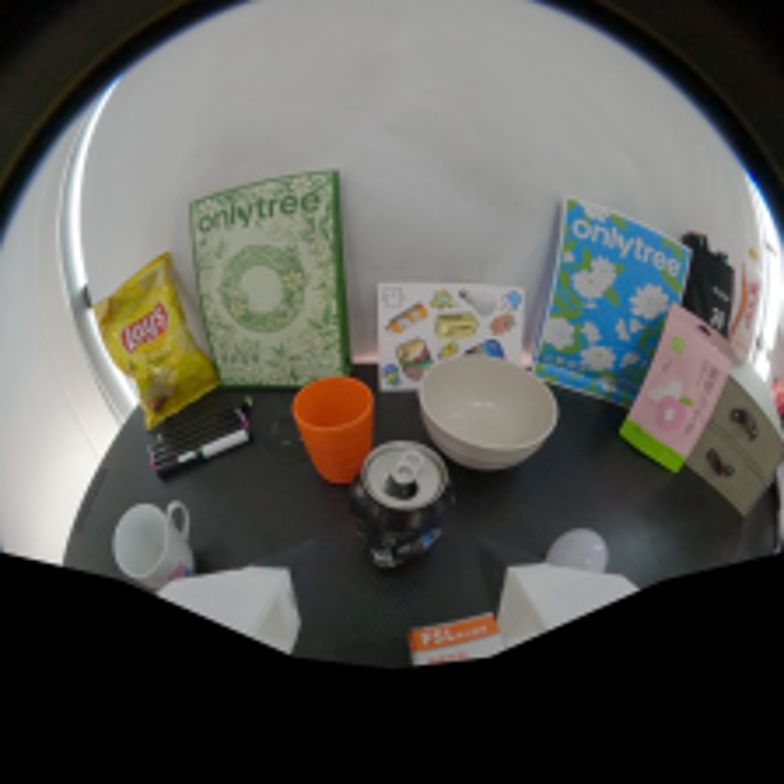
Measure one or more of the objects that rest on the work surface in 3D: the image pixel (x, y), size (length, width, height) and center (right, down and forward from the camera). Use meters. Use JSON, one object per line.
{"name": "black soda can", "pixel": [400, 498], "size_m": [0.063, 0.055, 0.111], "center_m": [0.004, 0.096, 0.217]}
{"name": "beige bowl", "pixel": [481, 411], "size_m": [0.147, 0.143, 0.073], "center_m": [0.103, 0.032, 0.325]}

